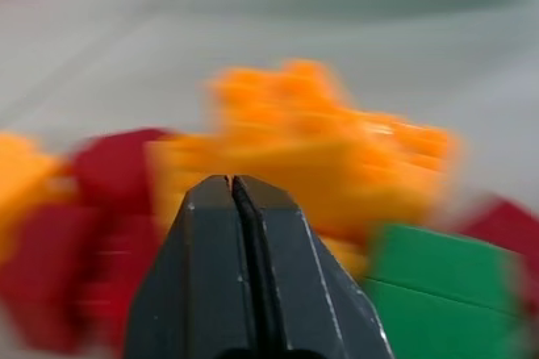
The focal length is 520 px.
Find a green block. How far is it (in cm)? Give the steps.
Pixel: (438, 305)
Edge pixels: (364, 281), (525, 329)
Size in pixels = √((525 - 364)² + (329 - 281)²) = 168 px
Actual size ≈ 3.7 cm
Distance from the camera = focal length × actual size / size in pixels = 520 × 3.7 / 168 = 11.5 cm
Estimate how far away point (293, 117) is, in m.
0.139
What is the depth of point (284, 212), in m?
0.075
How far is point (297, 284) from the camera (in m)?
0.064
